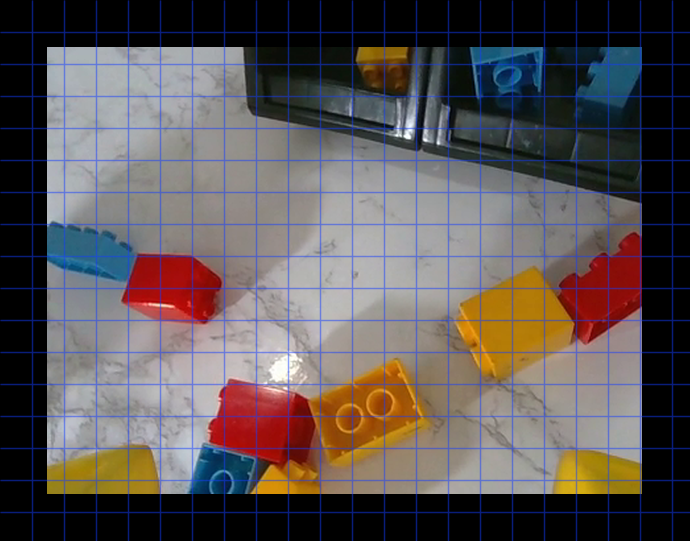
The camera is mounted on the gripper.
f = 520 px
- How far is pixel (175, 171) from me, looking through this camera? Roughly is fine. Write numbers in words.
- thirty-seven centimetres
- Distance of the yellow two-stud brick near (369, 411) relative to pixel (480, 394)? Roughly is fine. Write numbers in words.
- five centimetres
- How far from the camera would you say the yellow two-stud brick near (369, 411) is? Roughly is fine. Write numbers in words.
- twenty-four centimetres
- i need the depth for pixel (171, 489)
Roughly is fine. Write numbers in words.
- twenty-seven centimetres
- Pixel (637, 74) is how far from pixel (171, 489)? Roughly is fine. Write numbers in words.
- thirty-two centimetres
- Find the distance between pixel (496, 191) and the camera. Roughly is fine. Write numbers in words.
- twenty-nine centimetres
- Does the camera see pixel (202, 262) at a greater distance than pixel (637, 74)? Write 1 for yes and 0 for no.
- 1
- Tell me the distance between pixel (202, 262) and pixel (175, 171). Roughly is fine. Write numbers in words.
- ten centimetres
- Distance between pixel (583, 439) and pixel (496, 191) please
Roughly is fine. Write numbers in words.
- thirteen centimetres
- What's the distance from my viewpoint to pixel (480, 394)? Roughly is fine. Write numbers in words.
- twenty-four centimetres
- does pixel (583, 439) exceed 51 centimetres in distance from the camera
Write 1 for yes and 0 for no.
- 0
